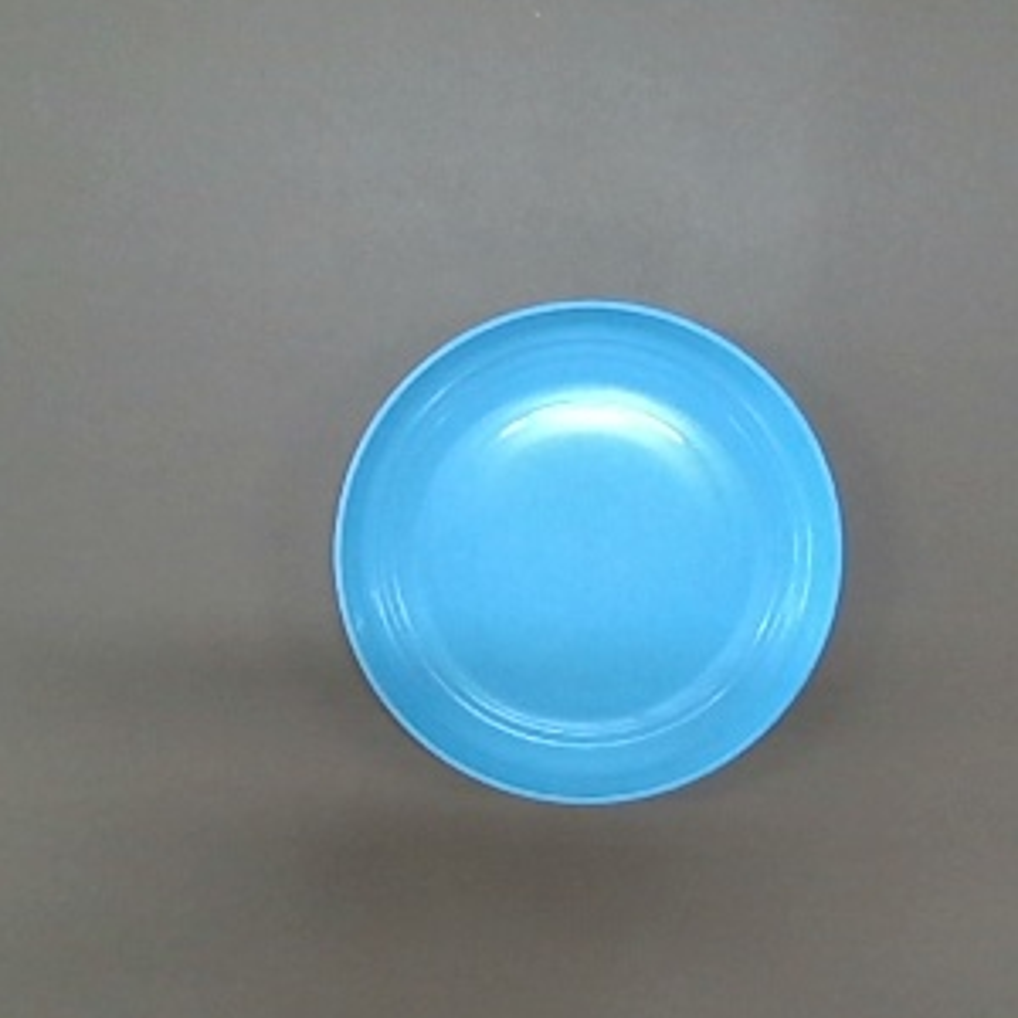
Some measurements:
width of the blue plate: 19.5 cm
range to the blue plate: 52.9 cm
